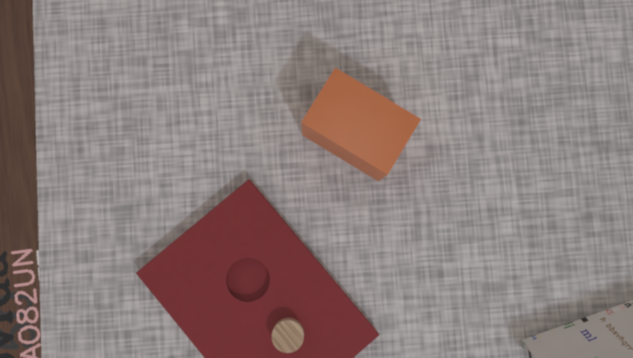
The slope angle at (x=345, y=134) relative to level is 0 degrees.
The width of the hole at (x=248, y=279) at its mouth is 2.4 centimeters.
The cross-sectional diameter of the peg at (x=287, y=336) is 1.7 centimeters.
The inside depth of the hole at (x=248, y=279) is 0.5 centimeters.
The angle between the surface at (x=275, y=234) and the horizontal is 0 degrees.
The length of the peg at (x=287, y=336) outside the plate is 0.9 centimeters.
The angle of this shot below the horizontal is 85 degrees.
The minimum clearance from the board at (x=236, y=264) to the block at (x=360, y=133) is 3.9 centimeters.
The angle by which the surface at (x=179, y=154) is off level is 0 degrees.
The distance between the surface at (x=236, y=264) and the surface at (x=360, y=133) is 10.0 centimeters.
